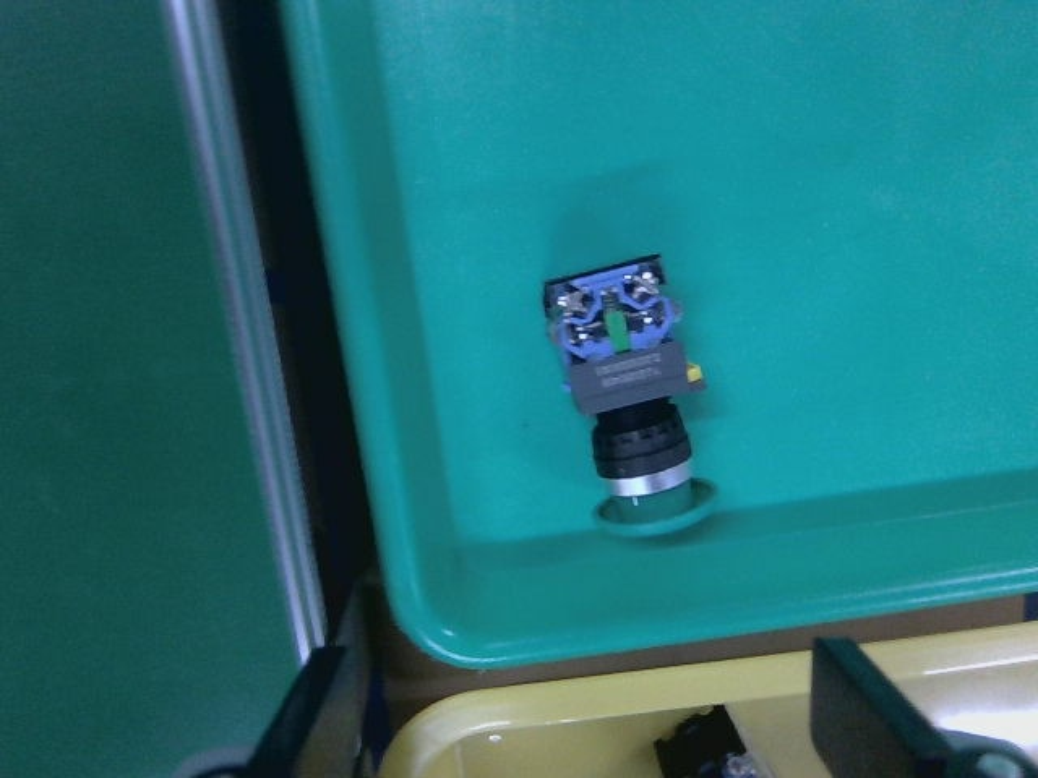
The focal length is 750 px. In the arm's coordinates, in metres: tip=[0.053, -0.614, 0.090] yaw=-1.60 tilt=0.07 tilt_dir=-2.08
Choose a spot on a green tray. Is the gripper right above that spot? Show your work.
Green tray: pixel (823, 162)
Spot straight below the gripper: (541, 524)
Gap right in the image: about 0.088 m
Gap up in the image: about 0.113 m
Image right, in the arm's axes = (cos(yaw), sin(yaw)) = (cos(-1.60), sin(-1.60)) = (-0.029, -1.000)
Image up, in the arm's axes = (-sin(yaw), cos(yaw)) = (1.000, -0.029)
Move = gap right * image right + gap up * image up = 0.088 * (-0.029, -1.000) + 0.113 * (1.000, -0.029) = (0.110, -0.091) m
Goal = tip + move = (0.053, -0.614) + (0.110, -0.091) = (0.163, -0.705) m
Length of the move = sqrt(0.110^2 + (-0.091)^2) = 0.143 m
Lined up (within 0.02 m)? 0.143 >= 0.02, so no
